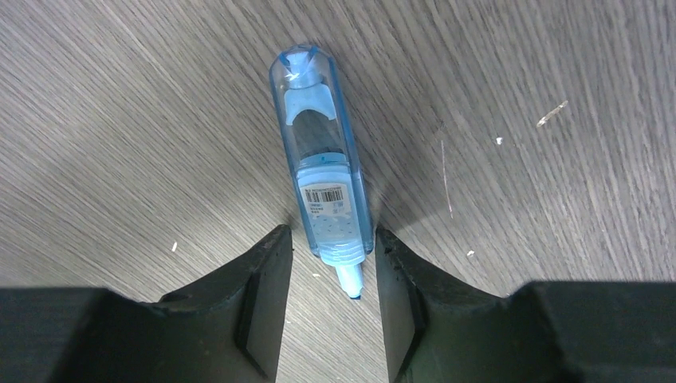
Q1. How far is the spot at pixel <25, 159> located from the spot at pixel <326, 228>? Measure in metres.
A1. roughly 0.131 meters

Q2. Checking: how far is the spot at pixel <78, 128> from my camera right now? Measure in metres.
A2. roughly 0.132 meters

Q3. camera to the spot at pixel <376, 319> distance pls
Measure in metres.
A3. roughly 0.188 meters

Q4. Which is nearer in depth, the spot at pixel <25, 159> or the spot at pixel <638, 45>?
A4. the spot at pixel <638, 45>

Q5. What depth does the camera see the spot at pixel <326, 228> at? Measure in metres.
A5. roughly 0.131 meters

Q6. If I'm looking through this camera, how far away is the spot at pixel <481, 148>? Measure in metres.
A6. roughly 0.124 meters

